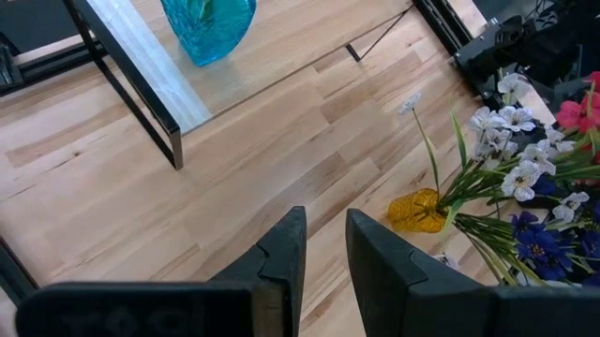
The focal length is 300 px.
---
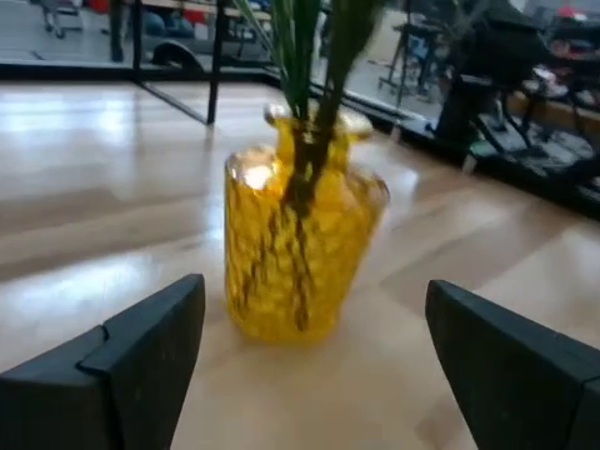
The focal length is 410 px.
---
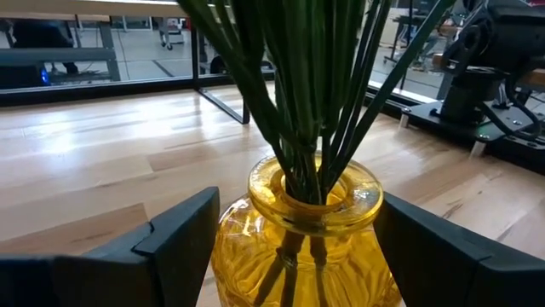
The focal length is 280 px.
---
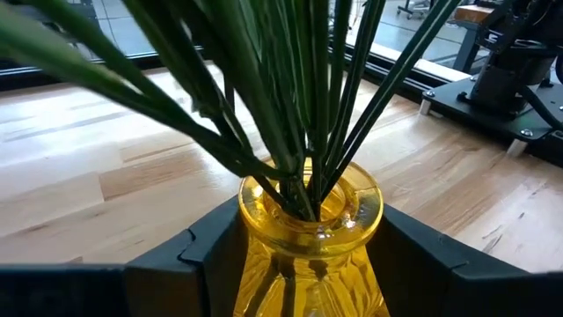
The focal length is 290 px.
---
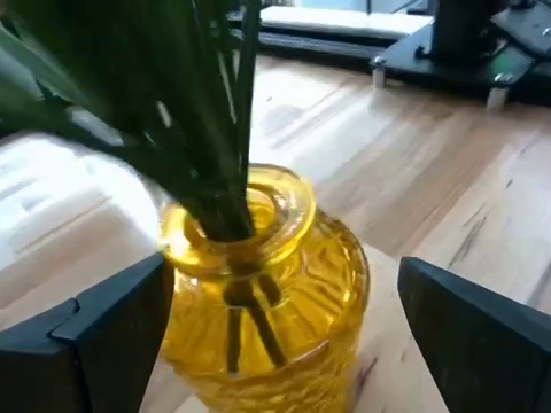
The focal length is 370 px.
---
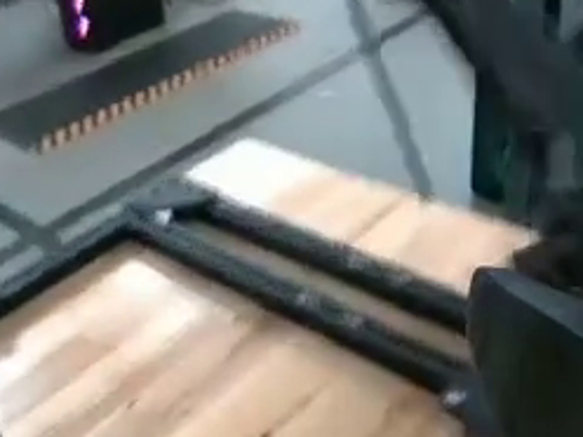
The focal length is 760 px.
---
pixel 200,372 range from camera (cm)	52.3
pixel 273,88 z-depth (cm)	312.2
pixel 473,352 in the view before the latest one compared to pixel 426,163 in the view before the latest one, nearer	pixel 473,352 in the view before the latest one
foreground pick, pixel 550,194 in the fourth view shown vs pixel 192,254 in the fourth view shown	pixel 192,254 in the fourth view shown
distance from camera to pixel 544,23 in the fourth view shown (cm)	26.2
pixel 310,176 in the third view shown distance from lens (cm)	8.4
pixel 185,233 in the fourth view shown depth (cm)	7.2
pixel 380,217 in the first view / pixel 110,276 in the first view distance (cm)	41.9
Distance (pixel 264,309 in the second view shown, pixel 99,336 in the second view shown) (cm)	11.8
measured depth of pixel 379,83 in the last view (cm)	307.6
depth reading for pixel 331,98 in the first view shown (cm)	56.2
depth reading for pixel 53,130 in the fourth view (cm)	28.8
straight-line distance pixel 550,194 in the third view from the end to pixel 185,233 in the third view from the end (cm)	31.0
